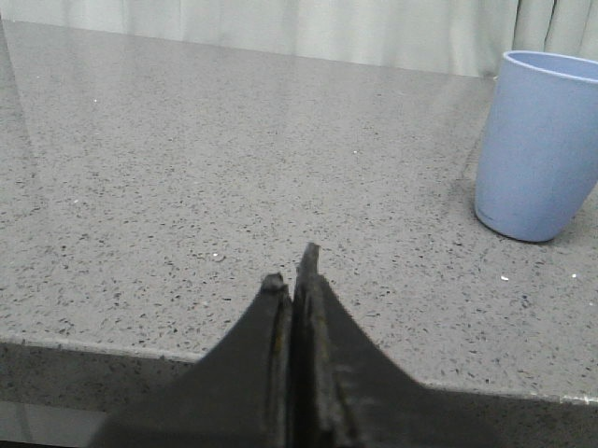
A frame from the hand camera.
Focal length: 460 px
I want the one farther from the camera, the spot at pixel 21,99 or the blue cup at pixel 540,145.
spot at pixel 21,99
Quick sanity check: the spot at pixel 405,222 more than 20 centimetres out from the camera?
Yep.
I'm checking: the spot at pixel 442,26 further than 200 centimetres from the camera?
Nope.
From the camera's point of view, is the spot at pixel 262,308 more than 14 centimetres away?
Nope.
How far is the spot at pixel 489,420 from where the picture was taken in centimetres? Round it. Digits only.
19
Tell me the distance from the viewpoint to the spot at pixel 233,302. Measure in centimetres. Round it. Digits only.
21
